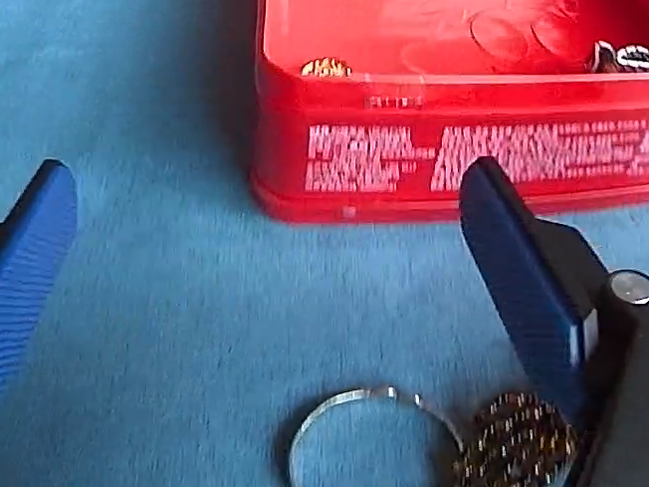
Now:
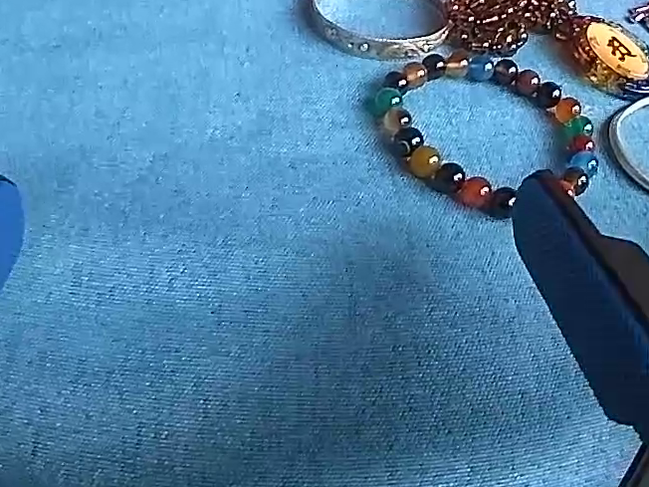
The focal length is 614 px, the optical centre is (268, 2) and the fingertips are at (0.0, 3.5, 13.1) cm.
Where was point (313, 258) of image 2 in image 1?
out of view
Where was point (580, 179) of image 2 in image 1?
out of view
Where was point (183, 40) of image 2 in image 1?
out of view
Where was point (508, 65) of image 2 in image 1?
out of view
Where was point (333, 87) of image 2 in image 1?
out of view
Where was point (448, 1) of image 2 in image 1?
[459, 446]
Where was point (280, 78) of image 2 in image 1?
out of view
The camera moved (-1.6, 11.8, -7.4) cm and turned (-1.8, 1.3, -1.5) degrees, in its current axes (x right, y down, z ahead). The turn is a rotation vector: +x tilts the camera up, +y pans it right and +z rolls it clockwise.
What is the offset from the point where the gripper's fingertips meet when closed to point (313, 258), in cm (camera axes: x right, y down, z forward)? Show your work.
Match in image 1: out of view, so can't triangulate
Estimated depth ≈ 12.7 cm
Right of the camera ≈ 1.0 cm
Down from the camera ≈ 5.6 cm
Offset = (right, down, depth) − fingertips = (1.0, 5.6, 12.7) − (0.0, 3.5, 13.1) = (1.0, 2.1, -0.4) cm
Would the fingertips close on that exact spot? no
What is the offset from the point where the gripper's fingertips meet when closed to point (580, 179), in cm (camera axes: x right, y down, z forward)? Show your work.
Match in image 1: out of view, so can't triangulate
Estimated depth ≈ 14.0 cm
Right of the camera ≈ 8.1 cm
Down from the camera ≈ 4.6 cm
Offset = (right, down, depth) − fingertips = (8.1, 4.6, 14.0) − (0.0, 3.5, 13.1) = (8.1, 1.1, 0.9) cm
Would the fingertips close on that exact spot? no
